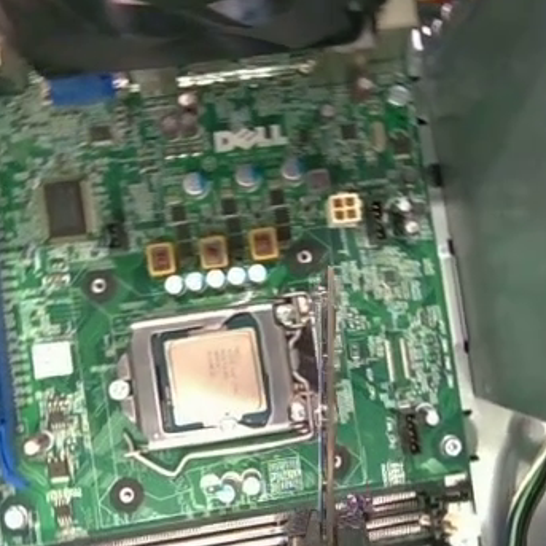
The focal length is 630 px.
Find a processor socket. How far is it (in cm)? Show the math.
Location: (223, 374)
Edges: (133, 388), (316, 362)
Size in pixels = sqrt((316 - 133)^2 + (388 - 362)^2) = 185 px
True size ≈ 6.6 cm
Distance = focal length * true size / size in pixels = 630 * 6.6 / 185 = 22.5 cm
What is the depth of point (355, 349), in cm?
23.3
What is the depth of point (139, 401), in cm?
22.2
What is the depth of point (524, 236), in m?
0.184
